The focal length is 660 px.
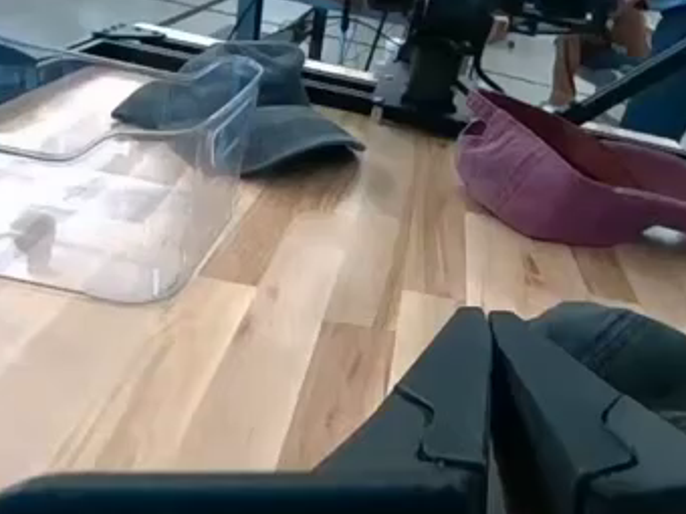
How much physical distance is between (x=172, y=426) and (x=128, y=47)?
59.4cm

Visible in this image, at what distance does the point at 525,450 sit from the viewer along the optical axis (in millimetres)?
76

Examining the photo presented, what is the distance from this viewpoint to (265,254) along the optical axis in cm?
45.9

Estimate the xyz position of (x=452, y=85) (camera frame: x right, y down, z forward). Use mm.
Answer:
(126, -196, 732)

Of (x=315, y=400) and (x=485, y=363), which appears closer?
(x=485, y=363)

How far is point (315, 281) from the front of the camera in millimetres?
440

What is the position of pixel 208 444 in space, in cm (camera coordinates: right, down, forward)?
(-5.9, 8.5, 31.0)

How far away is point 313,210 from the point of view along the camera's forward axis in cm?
52.7

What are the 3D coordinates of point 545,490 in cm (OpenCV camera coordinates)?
(2.2, 2.5, 6.9)

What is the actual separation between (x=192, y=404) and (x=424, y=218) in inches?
10.80

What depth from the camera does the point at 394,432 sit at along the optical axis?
6.6cm

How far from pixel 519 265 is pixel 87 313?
0.299 m

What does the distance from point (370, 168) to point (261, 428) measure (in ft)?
1.140

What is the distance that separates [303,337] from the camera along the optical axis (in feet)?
1.269

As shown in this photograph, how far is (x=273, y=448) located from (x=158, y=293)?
13.2 centimetres

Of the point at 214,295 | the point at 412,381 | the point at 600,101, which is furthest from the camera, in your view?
the point at 600,101

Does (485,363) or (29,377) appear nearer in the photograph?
(485,363)

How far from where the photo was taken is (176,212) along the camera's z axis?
0.367 m

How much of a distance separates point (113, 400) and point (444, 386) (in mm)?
281

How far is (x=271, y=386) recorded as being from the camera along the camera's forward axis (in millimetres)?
348

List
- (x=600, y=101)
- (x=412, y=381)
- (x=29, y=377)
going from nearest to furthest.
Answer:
(x=412, y=381) < (x=29, y=377) < (x=600, y=101)

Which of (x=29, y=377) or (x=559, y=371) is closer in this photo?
(x=559, y=371)

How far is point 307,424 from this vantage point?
32.7 cm
